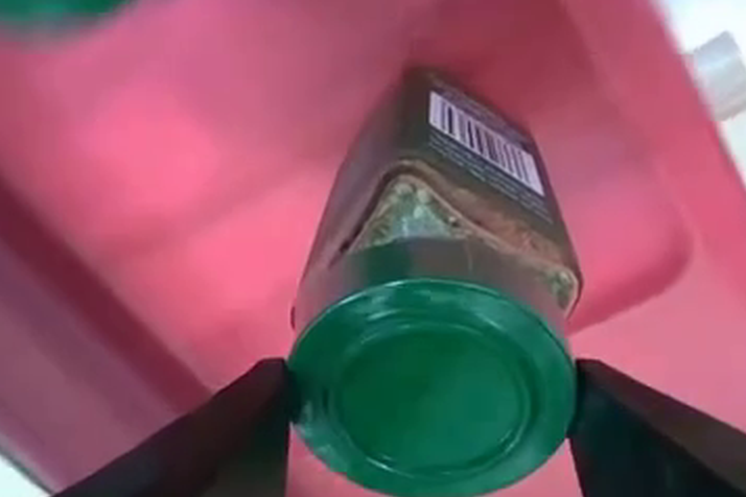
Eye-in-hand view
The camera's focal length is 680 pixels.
[request] The green-lidded jar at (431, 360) is where the pink tray at (157, 124) has to end up. Which way does it move, left or right?
A. left B. right
[reply] B
[request] From the pink tray at (157, 124), is the green-lidded jar down or up in the frame?
A. down B. up
[reply] A
[request] Is the green-lidded jar at a smaller or larger distance from the camera than the pink tray at (157, 124)? Pick closer or farther.
A. farther B. closer
[reply] B
